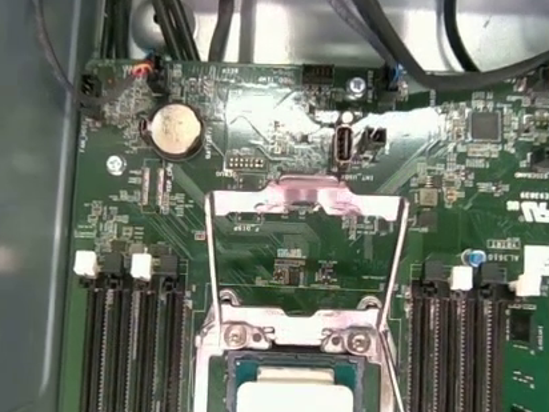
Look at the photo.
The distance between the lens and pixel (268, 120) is 21.4cm.
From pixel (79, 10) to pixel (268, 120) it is 8.8cm.
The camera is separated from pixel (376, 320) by 20.0cm.
